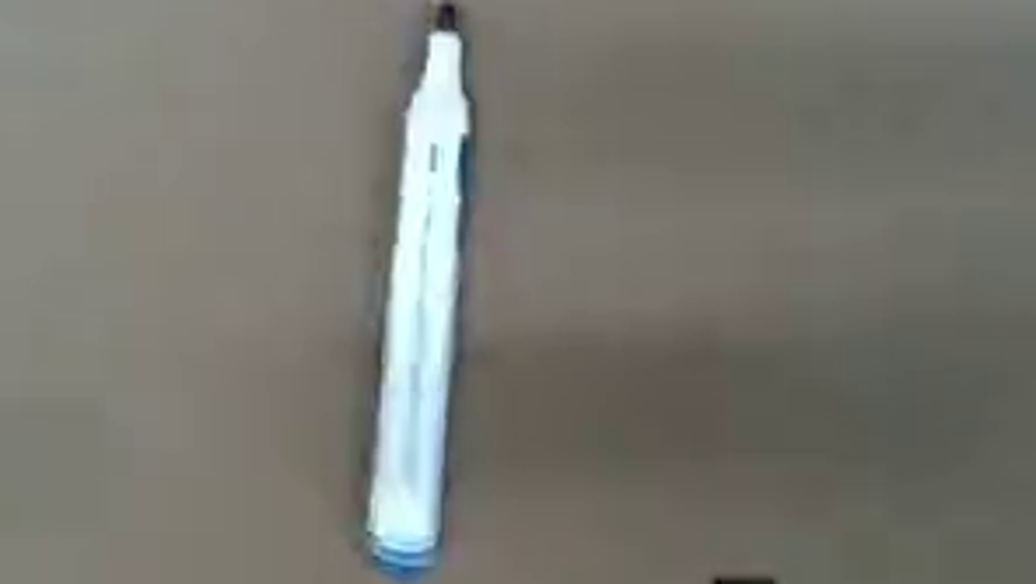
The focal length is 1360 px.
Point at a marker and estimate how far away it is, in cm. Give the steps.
Location: (414, 288)
Opposite edges: (400, 575), (447, 4)
Size in the image = √((447 - 400)² + (575 - 4)²) = 573 px
True size ≈ 14.0 cm
Distance from the camera = focal length · true size / size in the image = 1360 · 14.0 / 573 = 33.2 cm
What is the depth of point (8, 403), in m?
0.333
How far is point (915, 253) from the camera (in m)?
0.325
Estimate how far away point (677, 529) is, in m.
0.332
